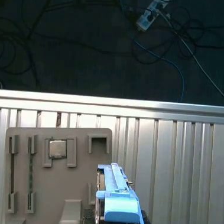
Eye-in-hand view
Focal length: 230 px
**Question:** How much is the width of the processor chip at column 59, row 148? (Unit: centimetres)
**Answer:** Close to 3.3cm.

**Question:** What's the camera depth reading for the processor chip at column 59, row 148? (Unit: centimetres)
**Answer:** Estimated at 45.3cm.

